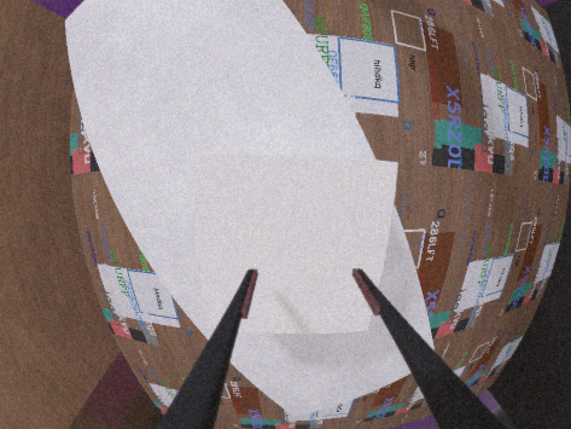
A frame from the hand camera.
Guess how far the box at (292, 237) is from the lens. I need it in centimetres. The depth is 12cm.
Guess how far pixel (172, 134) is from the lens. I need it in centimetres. The depth is 17cm.
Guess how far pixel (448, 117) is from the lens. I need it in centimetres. The depth is 17cm.
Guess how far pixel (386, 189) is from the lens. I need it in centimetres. The depth is 12cm.
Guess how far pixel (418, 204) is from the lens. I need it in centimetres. The depth is 19cm.
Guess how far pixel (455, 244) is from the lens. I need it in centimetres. The depth is 20cm.
